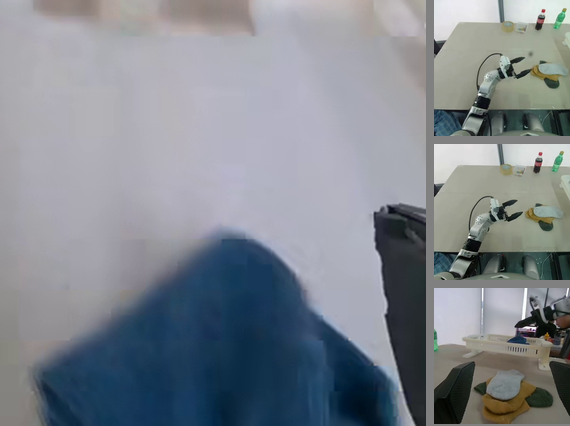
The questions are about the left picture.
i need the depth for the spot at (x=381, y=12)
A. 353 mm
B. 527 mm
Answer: A
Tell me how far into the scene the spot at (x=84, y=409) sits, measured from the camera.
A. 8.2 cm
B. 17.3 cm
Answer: B
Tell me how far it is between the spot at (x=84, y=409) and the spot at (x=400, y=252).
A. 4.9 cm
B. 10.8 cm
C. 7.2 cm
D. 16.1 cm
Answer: B
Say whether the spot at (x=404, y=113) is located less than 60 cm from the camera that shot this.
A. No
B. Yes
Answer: B
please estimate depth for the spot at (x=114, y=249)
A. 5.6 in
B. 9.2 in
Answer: B
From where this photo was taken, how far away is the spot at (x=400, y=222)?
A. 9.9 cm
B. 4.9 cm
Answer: A
